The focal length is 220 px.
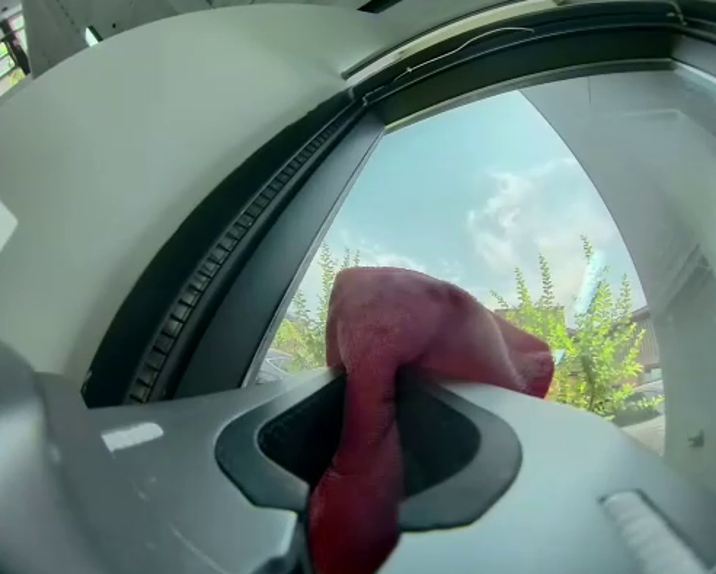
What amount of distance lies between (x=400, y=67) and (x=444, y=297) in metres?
0.472

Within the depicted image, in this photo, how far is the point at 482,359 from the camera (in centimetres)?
9.4

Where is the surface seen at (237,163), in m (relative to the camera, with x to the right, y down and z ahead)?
(-0.154, -0.149, 0.235)

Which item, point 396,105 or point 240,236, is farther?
point 396,105

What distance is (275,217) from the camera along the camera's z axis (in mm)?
232

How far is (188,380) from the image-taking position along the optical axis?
0.519ft

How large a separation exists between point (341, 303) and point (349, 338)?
2.1 cm

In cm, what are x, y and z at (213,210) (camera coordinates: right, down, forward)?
(-15.6, -7.8, 20.6)

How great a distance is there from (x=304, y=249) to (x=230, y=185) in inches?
4.57

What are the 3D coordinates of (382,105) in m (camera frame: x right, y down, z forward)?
(0.043, -0.380, 0.372)

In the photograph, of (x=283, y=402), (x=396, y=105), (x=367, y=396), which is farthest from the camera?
(x=396, y=105)

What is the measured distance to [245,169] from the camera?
23.6 cm

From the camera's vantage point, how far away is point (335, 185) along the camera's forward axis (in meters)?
0.303

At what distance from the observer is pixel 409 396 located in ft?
0.282

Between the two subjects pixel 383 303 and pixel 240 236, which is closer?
pixel 383 303

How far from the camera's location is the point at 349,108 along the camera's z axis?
34.5 cm

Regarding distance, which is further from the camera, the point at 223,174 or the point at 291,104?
the point at 291,104

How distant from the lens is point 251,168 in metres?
0.239

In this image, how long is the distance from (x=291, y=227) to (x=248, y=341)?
0.434 ft

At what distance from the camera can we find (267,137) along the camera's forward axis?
263 millimetres

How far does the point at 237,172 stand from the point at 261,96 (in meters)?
0.140

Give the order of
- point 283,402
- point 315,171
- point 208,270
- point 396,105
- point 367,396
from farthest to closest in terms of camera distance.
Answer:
1. point 396,105
2. point 315,171
3. point 208,270
4. point 367,396
5. point 283,402

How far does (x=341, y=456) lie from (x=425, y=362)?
0.209 ft
